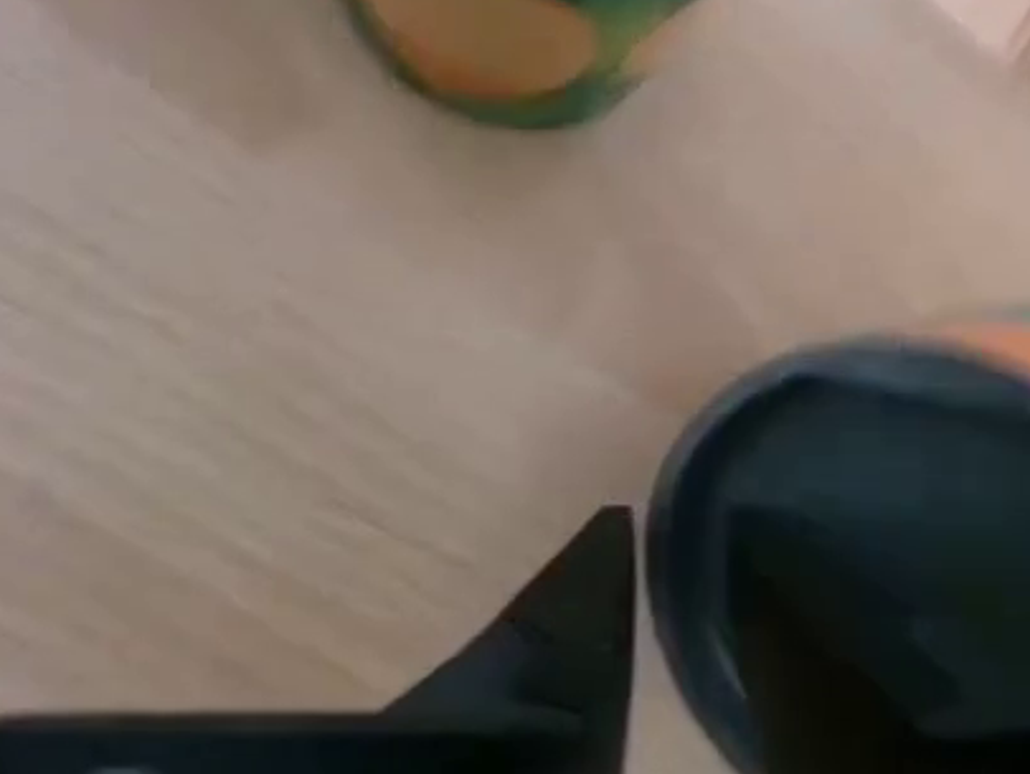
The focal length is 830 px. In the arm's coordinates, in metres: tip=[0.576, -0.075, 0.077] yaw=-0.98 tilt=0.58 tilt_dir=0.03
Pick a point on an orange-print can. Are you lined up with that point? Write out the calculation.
Orange-print can: pixel (521, 41)
Going straight down, the gripper lands at: (596, 557)
Offset right in the image ≈ -0.022 m
Offset up in the image ≈ 0.070 m
Image right, in the arm's axes = (cos(yaw), sin(yaw)) = (cos(-0.98), sin(-0.98)) = (0.557, -0.830)
Image up, in the arm's axes = (-sin(yaw), cos(yaw)) = (0.830, 0.557)
Move = offset right · image right + offset up · image up = -0.022 · (0.557, -0.830) + 0.070 · (0.830, 0.557) = (0.046, 0.057) m
New position = tip + move = (0.576, -0.075) + (0.046, 0.057) = (0.622, -0.018) m
Length of the move = √(0.046² + 0.057²) = 0.073 m
Lined up (within 0.02 m)? 0.073 ≥ 0.02, so no
